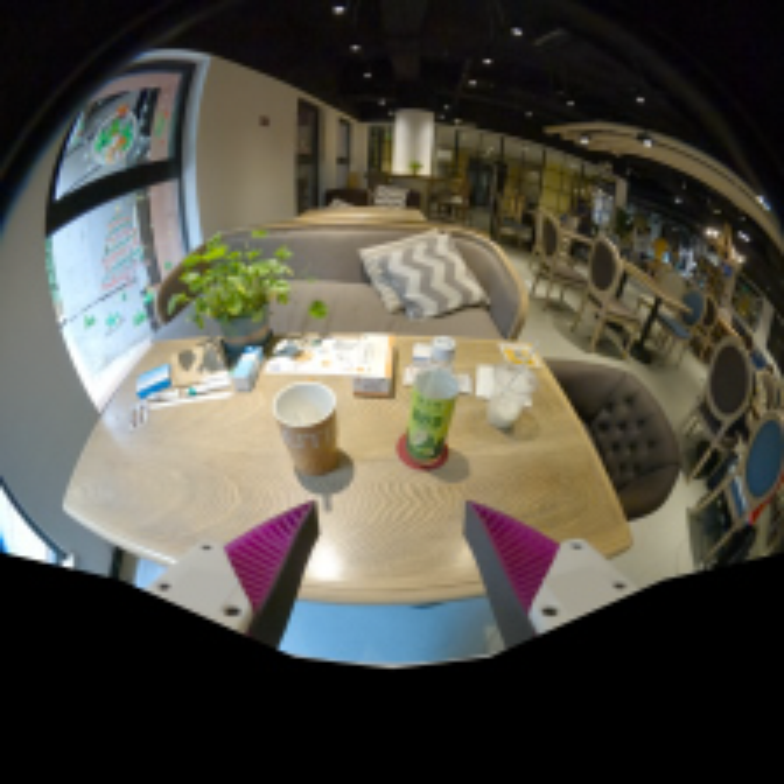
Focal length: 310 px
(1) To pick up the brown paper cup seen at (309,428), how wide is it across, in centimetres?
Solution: 7.1 centimetres
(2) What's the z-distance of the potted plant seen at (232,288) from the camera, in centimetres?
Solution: 57.3 centimetres
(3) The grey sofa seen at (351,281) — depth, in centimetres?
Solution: 158.9 centimetres
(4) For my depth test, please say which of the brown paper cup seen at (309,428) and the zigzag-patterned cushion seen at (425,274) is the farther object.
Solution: the zigzag-patterned cushion
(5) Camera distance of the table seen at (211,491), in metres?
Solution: 0.419 metres
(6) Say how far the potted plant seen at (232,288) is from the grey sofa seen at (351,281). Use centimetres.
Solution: 108.8 centimetres
